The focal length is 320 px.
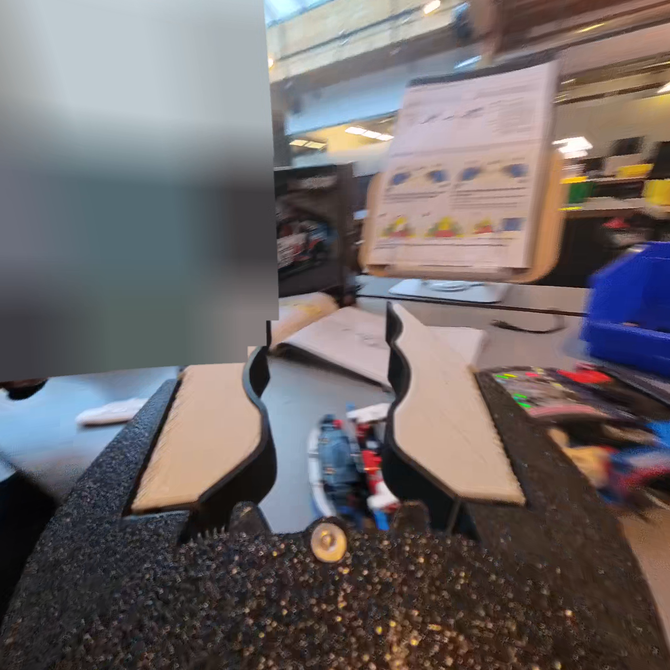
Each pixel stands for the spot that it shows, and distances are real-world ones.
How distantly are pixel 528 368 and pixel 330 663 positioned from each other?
284 millimetres

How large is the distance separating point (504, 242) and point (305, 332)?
1.247 feet

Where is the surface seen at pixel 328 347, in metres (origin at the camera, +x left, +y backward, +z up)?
(0.009, -0.452, -0.017)

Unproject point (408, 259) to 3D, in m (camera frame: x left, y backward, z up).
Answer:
(-0.143, -0.620, 0.146)

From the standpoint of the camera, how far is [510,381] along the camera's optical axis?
252 millimetres

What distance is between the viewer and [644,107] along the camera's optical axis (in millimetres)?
4591

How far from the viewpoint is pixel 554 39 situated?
191.27 inches

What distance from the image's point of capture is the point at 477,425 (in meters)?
0.08

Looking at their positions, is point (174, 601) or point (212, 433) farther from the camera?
point (212, 433)

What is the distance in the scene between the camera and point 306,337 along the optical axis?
0.47 m

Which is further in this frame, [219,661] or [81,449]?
[81,449]

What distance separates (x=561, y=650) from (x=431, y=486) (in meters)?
0.03

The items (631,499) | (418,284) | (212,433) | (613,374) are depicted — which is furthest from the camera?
(418,284)

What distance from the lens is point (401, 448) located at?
2.83 inches

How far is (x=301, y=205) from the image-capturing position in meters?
0.60

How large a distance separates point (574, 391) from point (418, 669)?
267mm

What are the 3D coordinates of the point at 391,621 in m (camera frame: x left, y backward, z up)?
(-0.008, -0.043, -0.039)

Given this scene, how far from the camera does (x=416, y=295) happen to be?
0.68 meters

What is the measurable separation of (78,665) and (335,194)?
1.949ft

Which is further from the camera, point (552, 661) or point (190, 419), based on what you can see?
point (190, 419)

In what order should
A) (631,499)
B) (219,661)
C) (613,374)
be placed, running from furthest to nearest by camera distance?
(613,374) → (631,499) → (219,661)

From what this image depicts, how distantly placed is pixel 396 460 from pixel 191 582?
0.04m

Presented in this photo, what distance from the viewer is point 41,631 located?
0.146 ft
